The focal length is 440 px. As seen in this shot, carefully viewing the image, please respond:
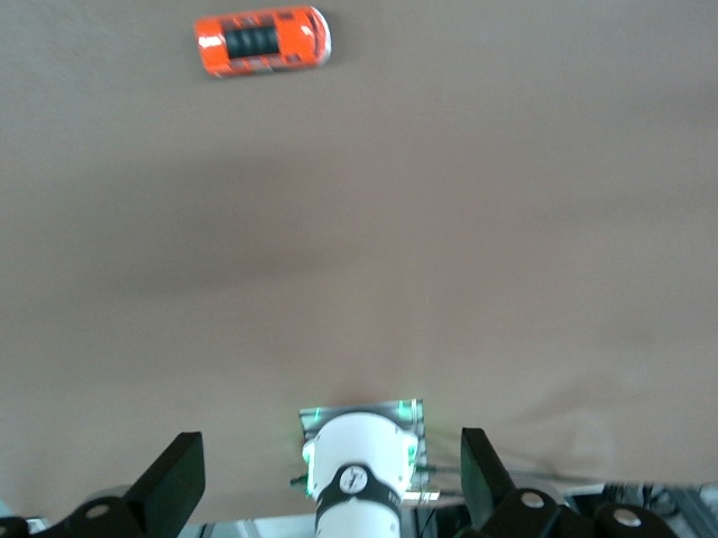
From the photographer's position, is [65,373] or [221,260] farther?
[65,373]

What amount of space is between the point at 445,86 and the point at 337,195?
0.170 metres

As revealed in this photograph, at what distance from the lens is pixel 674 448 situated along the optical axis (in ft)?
2.452

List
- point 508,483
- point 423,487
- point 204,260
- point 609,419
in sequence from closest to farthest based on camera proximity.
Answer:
1. point 508,483
2. point 204,260
3. point 609,419
4. point 423,487

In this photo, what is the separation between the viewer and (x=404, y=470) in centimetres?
66.2

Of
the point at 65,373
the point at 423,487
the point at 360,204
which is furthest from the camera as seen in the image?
the point at 423,487

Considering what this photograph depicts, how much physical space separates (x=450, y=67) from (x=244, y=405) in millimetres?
562

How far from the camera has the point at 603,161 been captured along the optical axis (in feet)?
1.651

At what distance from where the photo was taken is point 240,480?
0.782 m

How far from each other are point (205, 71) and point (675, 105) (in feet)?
1.674

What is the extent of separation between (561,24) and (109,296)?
24.87 inches

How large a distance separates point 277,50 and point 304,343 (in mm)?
382

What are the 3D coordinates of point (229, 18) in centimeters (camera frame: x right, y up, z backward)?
(-12.6, 24.1, -40.7)

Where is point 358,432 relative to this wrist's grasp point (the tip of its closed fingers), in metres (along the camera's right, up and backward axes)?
(0.004, -0.181, -0.502)

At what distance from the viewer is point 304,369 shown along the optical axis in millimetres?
654

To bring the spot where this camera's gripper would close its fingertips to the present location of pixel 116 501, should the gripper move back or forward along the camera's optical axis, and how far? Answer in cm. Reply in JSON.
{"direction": "back", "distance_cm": 5.7}

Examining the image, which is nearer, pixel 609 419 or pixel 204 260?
pixel 204 260

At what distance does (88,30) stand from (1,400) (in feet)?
1.908

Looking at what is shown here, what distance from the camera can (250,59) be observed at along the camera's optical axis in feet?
1.369

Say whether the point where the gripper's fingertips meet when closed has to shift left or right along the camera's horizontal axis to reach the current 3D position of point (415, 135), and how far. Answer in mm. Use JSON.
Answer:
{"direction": "right", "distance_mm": 70}

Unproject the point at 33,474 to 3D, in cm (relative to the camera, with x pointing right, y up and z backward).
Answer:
(-58.7, -35.9, -77.0)

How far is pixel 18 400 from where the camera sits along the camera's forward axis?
2.227 ft

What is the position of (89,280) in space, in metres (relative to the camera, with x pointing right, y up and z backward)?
(-0.363, -0.009, -0.574)

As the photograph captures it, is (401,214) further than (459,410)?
No

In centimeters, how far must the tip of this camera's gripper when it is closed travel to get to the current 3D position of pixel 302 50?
37.6

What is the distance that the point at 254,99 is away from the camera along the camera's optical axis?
469 millimetres

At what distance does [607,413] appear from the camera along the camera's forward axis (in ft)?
2.308
